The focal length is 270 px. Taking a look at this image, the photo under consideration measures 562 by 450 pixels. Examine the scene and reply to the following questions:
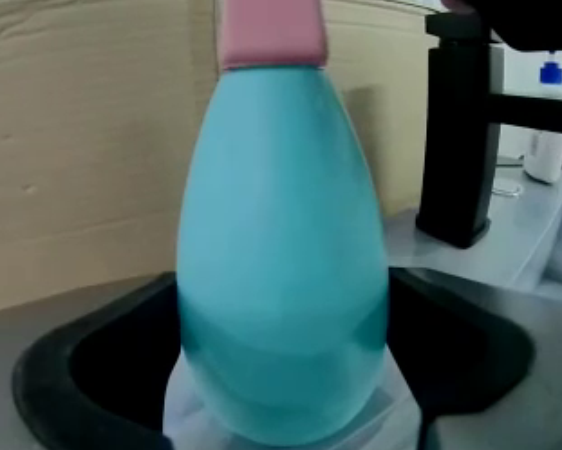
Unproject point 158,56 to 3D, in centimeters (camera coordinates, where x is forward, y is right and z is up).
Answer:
(14.0, -8.0, 10.1)

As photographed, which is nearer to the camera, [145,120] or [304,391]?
[304,391]

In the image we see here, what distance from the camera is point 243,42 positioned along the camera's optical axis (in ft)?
0.185

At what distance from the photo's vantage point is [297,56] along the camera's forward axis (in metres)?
0.057

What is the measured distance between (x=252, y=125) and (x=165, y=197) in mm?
144

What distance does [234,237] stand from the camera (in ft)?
0.217

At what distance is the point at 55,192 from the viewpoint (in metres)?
0.150

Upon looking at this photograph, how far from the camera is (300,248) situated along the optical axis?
2.55 inches

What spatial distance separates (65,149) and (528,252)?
1.150 feet

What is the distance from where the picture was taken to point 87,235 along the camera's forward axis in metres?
0.171

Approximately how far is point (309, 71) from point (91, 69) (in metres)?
0.151

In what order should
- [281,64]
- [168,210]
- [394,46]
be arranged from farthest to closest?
[394,46] > [168,210] > [281,64]

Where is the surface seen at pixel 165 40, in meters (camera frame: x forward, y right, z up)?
(0.137, -0.076, 0.112)

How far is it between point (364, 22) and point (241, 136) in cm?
21.8

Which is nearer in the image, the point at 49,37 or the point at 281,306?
the point at 281,306

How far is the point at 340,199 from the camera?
66 millimetres

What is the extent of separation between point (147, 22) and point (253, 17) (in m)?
0.128

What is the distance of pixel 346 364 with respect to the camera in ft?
0.262

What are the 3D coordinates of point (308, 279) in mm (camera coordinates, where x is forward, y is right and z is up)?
(67, 6, -13)

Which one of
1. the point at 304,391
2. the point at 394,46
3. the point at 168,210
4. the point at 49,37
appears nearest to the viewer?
the point at 304,391

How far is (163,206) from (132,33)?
0.118 m

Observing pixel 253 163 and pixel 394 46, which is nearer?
pixel 253 163

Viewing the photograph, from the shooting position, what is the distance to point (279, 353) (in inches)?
2.91
